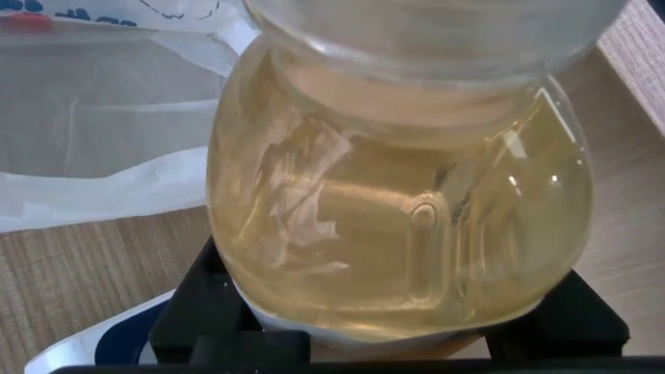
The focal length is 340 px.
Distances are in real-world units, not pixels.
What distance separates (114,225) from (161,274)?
0.039 m

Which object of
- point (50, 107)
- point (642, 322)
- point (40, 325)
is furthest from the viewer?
point (642, 322)

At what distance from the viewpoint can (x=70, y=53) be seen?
0.228 meters

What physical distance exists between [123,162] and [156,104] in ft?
0.187

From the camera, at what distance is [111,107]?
8.90 inches

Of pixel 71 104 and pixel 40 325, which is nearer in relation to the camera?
pixel 40 325

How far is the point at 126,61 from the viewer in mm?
249

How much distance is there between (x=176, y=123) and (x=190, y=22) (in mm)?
102

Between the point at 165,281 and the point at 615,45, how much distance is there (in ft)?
0.948

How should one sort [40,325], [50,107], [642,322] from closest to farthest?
[40,325]
[50,107]
[642,322]

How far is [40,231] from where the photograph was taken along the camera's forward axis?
17.2 centimetres

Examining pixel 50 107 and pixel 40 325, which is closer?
pixel 40 325

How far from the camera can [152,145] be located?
226mm

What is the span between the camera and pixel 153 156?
0.222 m

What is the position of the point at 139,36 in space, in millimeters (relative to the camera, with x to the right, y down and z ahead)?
(-149, -116, 265)

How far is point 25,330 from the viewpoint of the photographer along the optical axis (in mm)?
153

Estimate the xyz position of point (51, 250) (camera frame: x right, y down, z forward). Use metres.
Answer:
(-0.142, 0.034, 0.171)

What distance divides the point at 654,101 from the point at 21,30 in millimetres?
375

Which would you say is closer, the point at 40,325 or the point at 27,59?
the point at 40,325

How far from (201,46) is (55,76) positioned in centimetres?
11.3

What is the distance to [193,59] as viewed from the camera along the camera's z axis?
0.283m

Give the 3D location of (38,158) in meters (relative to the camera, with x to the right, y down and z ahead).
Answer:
(-0.161, -0.014, 0.186)

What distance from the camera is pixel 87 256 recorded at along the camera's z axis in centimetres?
18.0
